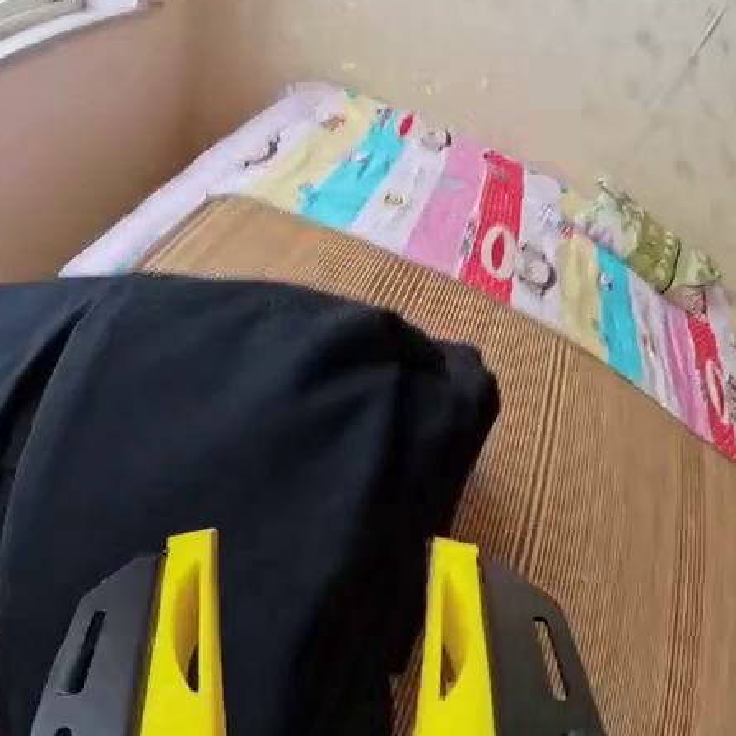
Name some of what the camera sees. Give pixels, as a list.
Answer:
- multicoloured patterned sheet [499,218]
- brown striped mat [664,596]

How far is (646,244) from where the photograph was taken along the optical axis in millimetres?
1314

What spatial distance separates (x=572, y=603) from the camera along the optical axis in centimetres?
56.1

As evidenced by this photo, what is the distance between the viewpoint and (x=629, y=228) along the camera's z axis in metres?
1.32

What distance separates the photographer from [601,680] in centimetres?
50.0

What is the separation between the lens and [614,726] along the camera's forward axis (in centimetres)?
45.1
